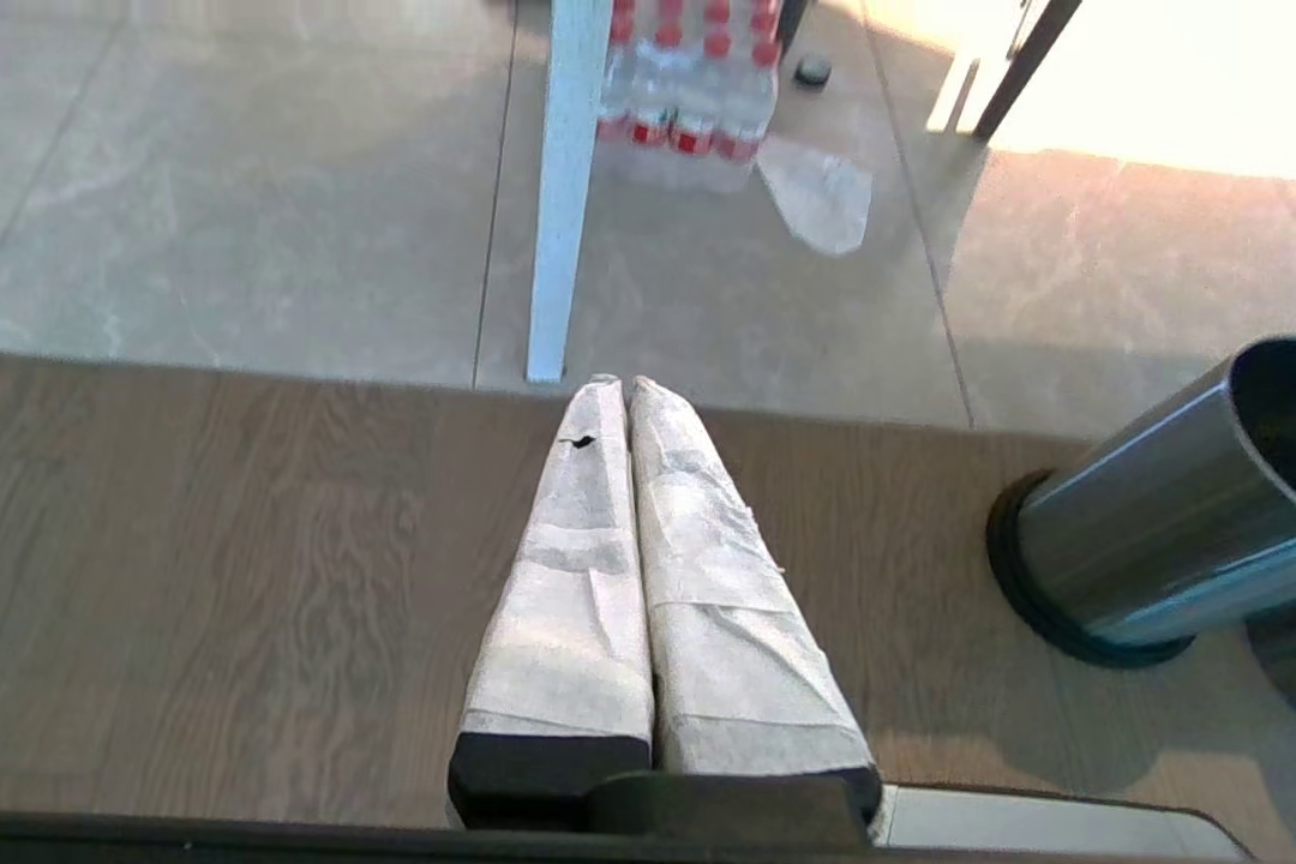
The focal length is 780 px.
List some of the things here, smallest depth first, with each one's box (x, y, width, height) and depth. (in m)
small black object: [985, 469, 209, 199], 0.833 m
plastic water bottle: [671, 32, 60, 125], 0.975 m
plastic water bottle: [598, 16, 36, 123], 0.992 m
plastic water bottle: [629, 22, 53, 127], 0.993 m
plastic water bottle: [714, 41, 67, 150], 0.993 m
small black object: [793, 53, 40, 37], 1.239 m

